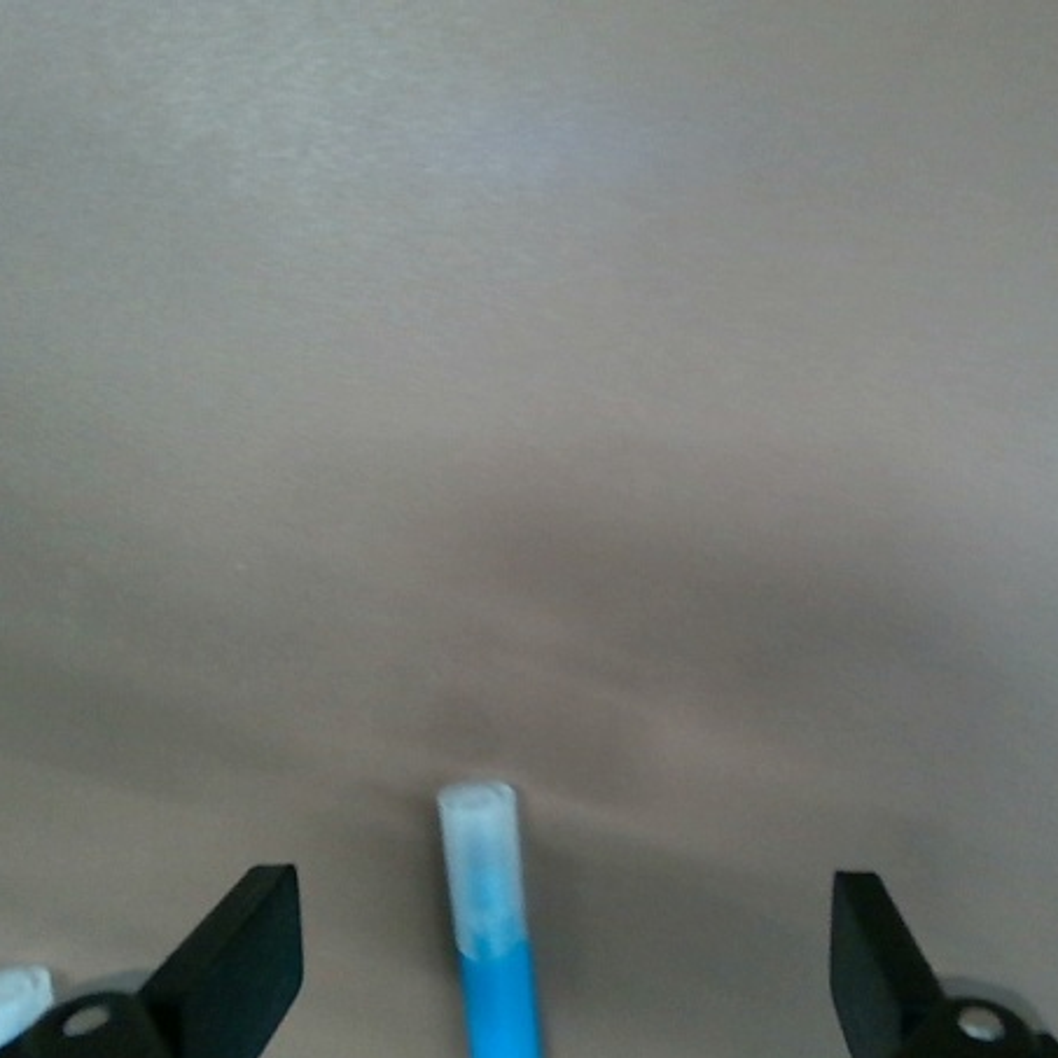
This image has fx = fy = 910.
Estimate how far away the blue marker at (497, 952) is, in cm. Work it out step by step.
Real size ≈ 1.6 cm
Edge pixels: (458, 957), (532, 949)
Size in pixels = √((532 − 458)² + (957 − 949)²) = 74 px
Depth = focal length × real size ÷ size in pixels = 910 × 1.6 ÷ 74 = 19.7 cm
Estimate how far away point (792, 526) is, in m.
0.184
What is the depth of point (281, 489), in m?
0.180
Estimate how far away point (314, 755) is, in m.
0.193
